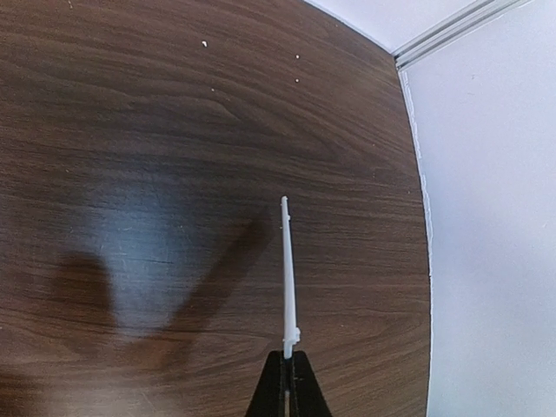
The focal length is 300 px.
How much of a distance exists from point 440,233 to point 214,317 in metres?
0.37

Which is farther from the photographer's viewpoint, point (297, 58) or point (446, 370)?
point (446, 370)

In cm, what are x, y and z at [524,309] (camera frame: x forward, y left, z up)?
(28.2, -32.1, -13.6)

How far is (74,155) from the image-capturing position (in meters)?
0.17

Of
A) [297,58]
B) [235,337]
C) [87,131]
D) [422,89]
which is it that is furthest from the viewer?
[422,89]

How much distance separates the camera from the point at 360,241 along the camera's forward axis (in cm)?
29.9

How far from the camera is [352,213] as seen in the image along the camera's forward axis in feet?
0.99

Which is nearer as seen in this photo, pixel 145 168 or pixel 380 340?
pixel 145 168

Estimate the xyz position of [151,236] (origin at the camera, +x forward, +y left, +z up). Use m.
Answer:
(0.188, 0.089, -0.021)

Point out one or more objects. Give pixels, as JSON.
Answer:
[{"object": "thin white strip", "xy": [287, 269]}]

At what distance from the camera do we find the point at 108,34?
19.2cm

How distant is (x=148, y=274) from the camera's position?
0.18m

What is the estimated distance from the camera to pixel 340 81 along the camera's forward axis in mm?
346

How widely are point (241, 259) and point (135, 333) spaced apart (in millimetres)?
97

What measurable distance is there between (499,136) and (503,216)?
4.70 inches

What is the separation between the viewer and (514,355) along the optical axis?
0.28 m

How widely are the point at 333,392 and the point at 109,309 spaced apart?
0.21 meters

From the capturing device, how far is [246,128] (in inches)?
9.87
